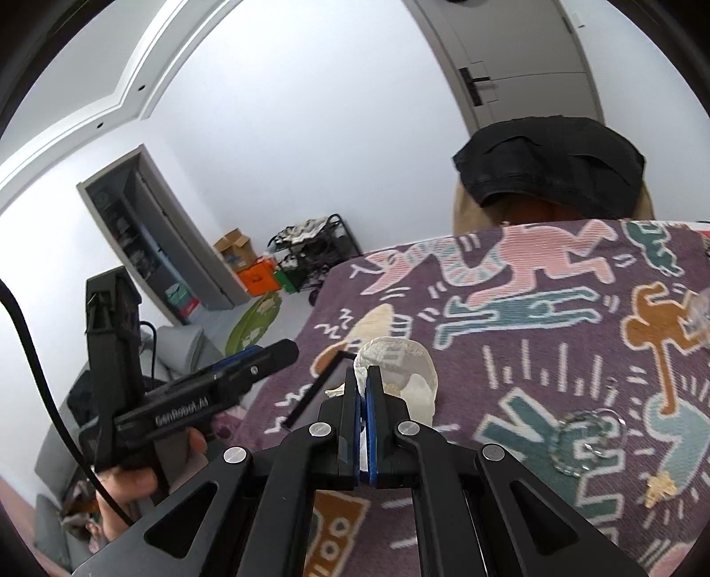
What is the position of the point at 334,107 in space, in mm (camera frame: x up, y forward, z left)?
(1207, 1343, 148)

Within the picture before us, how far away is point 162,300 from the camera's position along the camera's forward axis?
9.663ft

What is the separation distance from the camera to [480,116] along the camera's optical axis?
112.2cm

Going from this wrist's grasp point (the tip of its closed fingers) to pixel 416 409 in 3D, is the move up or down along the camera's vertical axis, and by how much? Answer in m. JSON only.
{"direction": "down", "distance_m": 0.020}

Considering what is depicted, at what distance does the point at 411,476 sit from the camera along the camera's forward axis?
0.066 m

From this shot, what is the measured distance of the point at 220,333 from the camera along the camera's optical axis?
2502mm

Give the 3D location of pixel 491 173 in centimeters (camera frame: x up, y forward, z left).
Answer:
(28.6, 49.2, -28.7)

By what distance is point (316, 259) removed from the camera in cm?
197.3

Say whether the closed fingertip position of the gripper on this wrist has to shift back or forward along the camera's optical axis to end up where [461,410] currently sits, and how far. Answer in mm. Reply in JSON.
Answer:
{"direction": "forward", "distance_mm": 127}

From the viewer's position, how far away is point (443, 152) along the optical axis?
1367 mm

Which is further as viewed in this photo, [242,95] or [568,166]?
[242,95]

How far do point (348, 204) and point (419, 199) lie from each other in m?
0.502

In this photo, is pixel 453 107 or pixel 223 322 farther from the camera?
pixel 223 322

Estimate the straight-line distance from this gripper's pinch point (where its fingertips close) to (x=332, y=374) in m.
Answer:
0.195

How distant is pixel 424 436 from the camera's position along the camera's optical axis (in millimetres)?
75

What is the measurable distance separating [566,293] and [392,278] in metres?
0.297

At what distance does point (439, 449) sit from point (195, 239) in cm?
281.1

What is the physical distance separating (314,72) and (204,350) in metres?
1.783

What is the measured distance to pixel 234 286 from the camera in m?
2.651

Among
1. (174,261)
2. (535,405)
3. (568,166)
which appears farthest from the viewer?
(174,261)

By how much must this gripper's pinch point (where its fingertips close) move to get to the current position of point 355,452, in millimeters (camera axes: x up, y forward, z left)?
(-9, -53, 2)

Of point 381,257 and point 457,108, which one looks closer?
point 381,257

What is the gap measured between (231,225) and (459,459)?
269.3 centimetres

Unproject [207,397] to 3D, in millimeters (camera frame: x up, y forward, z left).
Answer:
(-47, 118, 77)

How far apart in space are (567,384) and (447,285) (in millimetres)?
240

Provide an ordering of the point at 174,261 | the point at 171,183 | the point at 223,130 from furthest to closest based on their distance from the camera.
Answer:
1. the point at 174,261
2. the point at 171,183
3. the point at 223,130

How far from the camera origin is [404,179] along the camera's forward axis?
1.576 meters
